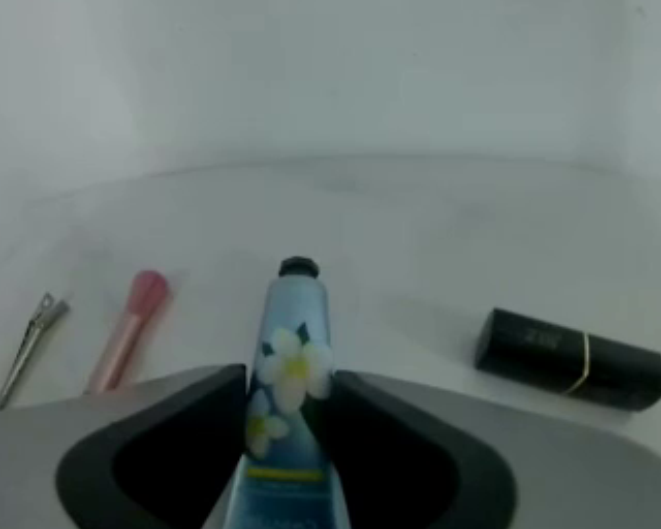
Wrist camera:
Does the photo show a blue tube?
yes
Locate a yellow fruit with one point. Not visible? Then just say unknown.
unknown
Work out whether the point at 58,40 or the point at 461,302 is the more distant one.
the point at 58,40
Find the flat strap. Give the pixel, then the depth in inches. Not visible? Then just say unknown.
unknown
